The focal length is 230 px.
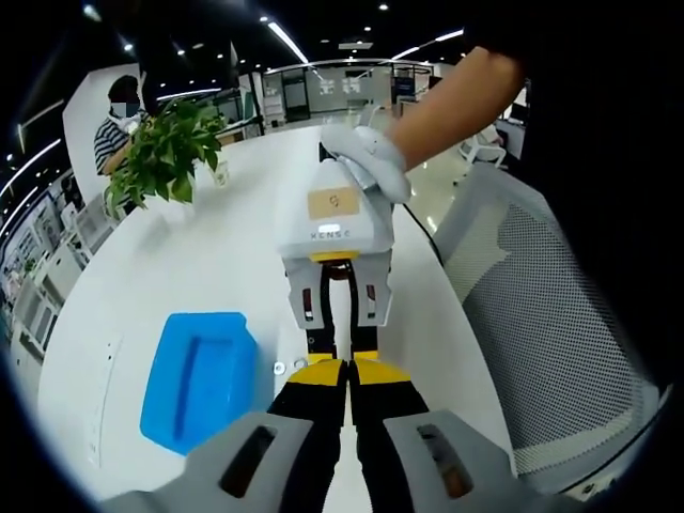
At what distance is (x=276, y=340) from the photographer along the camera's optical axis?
0.835 feet

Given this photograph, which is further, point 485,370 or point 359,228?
point 485,370

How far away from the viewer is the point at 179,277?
0.350 meters

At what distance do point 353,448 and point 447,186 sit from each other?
260.2 cm

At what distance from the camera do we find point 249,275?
343 millimetres

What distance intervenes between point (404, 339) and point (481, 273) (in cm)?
16.6

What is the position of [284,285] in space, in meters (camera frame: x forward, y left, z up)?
(0.322, 0.091, -0.041)

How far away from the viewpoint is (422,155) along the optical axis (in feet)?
0.671

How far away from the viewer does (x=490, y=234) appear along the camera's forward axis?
0.923 ft

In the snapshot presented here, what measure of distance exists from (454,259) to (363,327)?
9.57 inches

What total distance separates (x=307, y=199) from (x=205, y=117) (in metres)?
0.597

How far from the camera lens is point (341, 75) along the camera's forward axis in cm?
443.7

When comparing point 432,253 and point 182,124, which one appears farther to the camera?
point 182,124

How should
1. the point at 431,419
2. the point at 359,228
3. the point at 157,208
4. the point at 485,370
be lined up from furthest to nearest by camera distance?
the point at 157,208 → the point at 485,370 → the point at 359,228 → the point at 431,419

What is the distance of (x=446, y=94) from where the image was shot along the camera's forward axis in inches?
6.69

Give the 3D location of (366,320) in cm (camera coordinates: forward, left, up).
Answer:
(17.3, -1.5, -4.9)

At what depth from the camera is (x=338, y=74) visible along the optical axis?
440.4 centimetres

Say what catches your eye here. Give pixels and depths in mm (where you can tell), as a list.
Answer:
- mesh chair (534,322)
- container (204,374): 211 mm
